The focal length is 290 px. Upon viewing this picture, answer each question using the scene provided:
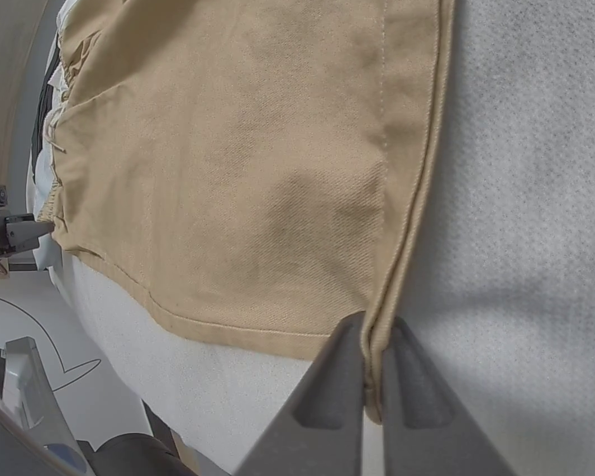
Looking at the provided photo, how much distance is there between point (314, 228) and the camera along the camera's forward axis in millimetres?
90

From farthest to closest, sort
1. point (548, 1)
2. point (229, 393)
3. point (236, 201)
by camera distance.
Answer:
point (229, 393), point (236, 201), point (548, 1)

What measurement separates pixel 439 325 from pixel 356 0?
0.10m

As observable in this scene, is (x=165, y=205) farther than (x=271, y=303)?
Yes

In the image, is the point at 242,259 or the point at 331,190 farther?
the point at 242,259

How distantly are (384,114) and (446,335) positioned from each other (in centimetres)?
6.4

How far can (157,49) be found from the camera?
6.27 inches

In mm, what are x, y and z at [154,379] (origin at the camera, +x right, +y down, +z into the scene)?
(-110, 108, 213)

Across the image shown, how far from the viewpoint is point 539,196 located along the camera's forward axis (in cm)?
5.0

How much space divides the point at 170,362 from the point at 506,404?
18.4 centimetres

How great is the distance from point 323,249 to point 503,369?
61 millimetres

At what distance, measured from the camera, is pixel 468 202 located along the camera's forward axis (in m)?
0.06

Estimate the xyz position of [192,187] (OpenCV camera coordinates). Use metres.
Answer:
(-0.048, -0.021, 0.130)

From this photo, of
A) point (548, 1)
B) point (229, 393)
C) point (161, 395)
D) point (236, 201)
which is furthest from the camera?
point (161, 395)

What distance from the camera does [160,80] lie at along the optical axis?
16.0 cm

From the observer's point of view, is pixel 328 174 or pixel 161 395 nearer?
pixel 328 174

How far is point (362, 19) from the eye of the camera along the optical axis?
0.07 meters

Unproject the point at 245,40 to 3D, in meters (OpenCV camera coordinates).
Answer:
(-0.025, -0.078, 0.102)

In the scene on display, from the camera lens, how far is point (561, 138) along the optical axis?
0.04 meters

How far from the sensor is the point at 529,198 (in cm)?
5.2

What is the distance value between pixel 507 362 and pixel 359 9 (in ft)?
0.37

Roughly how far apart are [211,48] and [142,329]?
7.56 inches

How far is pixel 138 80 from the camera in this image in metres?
0.18
